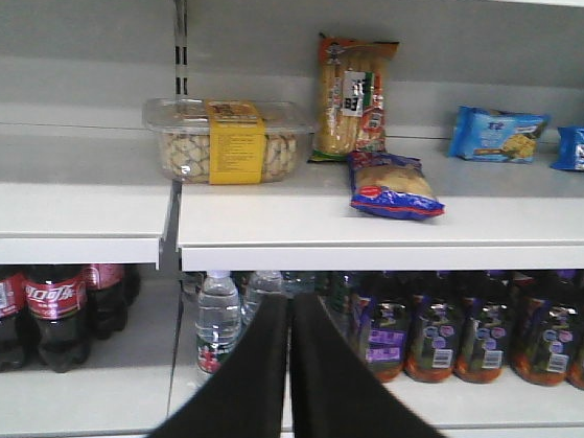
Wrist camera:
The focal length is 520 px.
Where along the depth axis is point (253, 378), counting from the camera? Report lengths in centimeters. about 8.2 centimeters
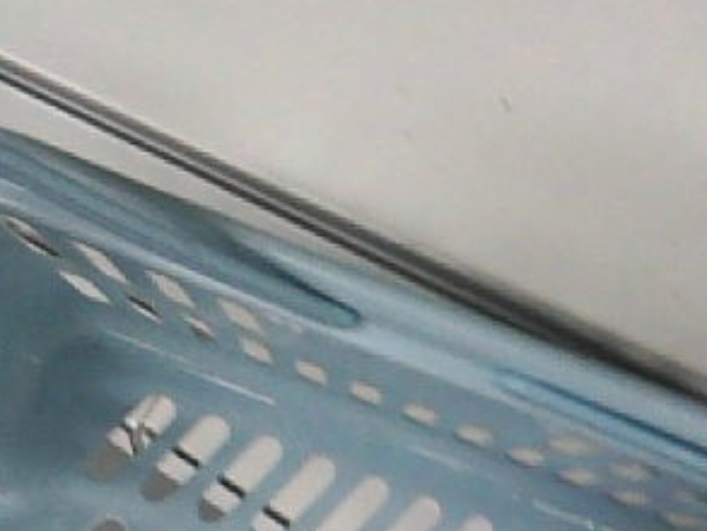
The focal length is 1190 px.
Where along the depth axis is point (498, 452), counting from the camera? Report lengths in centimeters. about 36.0 centimeters
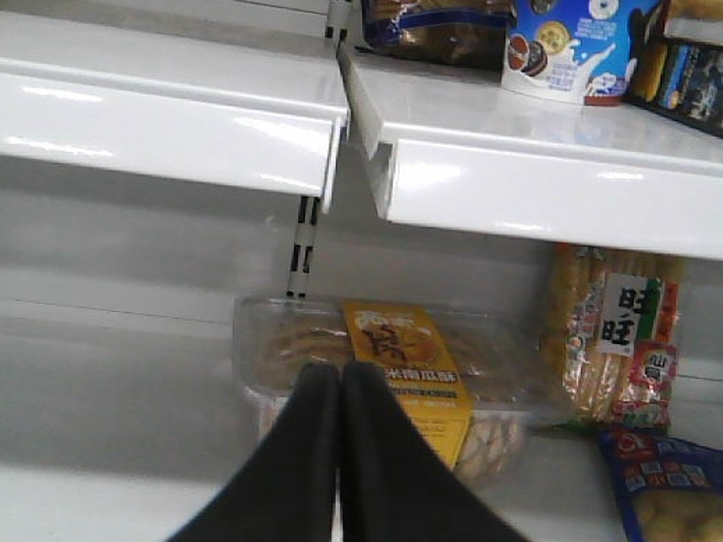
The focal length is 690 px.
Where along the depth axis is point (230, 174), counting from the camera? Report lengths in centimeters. about 25.0 centimeters
